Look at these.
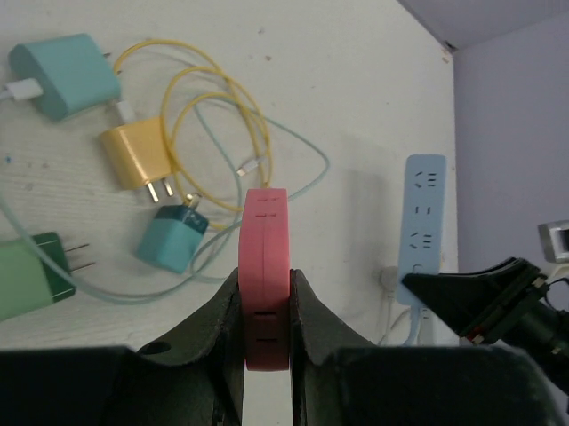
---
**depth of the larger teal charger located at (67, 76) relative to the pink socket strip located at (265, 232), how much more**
0.077 m.

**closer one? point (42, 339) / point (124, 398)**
Point (124, 398).

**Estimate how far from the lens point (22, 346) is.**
0.206 m.

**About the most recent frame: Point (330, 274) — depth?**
0.418 m.

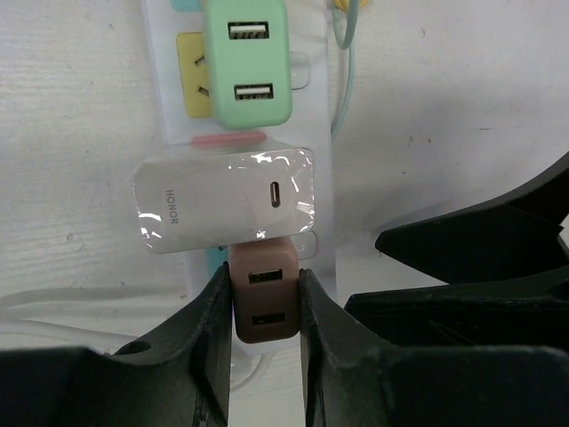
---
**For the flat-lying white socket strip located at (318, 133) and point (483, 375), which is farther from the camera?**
The flat-lying white socket strip located at (318, 133).

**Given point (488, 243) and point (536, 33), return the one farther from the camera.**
Point (536, 33).

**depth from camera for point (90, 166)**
0.169 m.

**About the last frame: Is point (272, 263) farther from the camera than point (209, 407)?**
Yes.

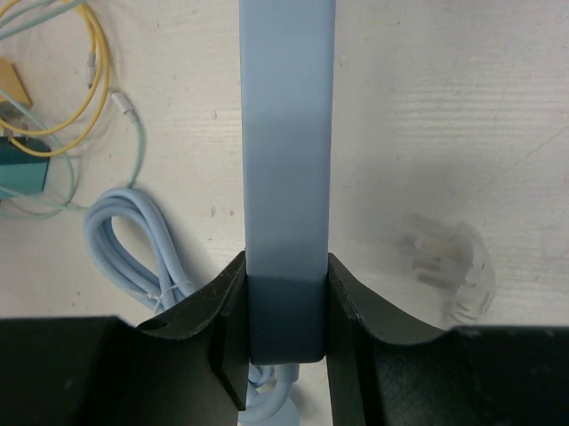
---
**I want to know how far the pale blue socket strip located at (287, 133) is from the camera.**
0.100 m.

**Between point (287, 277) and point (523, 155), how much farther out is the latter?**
0.057 m.

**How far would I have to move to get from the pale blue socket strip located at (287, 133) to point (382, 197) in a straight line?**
0.112 m.

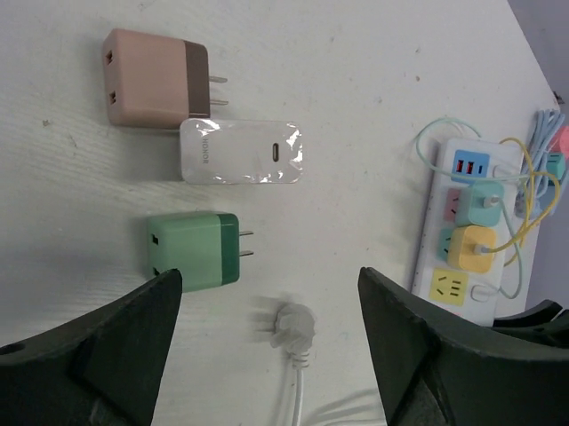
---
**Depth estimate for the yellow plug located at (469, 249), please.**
0.319 m.

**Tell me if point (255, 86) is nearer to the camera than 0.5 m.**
Yes.

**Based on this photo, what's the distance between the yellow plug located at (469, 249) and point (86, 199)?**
0.309 m.

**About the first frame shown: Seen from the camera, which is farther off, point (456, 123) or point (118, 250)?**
Point (456, 123).

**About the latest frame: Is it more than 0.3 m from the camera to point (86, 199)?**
No.

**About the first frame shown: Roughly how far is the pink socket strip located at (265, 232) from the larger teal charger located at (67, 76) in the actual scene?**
0.168 m.

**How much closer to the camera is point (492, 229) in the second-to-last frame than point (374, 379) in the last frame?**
0.170 m.

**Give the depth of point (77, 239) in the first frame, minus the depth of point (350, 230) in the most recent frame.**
-0.073 m.

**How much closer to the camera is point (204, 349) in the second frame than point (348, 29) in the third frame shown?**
0.115 m.

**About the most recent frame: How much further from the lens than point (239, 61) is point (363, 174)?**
0.091 m.

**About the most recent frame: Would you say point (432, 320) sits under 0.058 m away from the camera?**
No.

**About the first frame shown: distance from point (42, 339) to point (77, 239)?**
0.065 m.

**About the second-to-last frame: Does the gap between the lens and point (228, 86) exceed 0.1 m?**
Yes.

